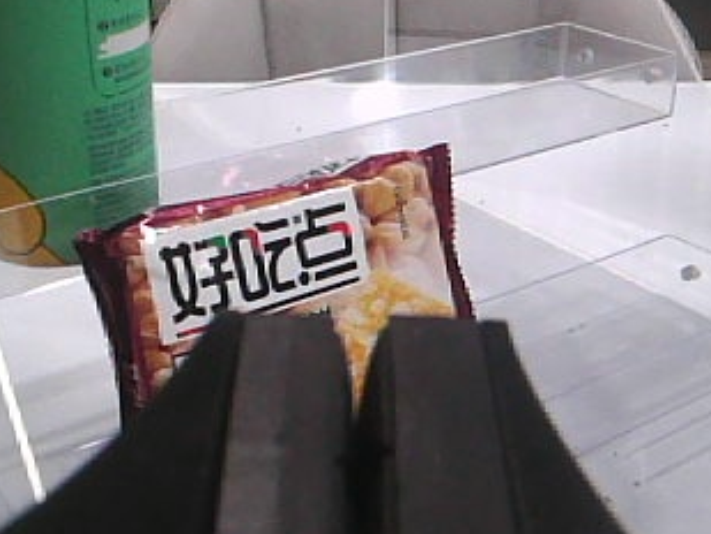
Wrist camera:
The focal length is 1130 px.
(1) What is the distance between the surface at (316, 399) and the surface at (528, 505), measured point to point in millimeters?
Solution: 23 mm
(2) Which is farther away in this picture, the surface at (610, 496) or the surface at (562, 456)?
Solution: the surface at (610, 496)
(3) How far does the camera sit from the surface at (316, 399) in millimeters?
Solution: 101 mm
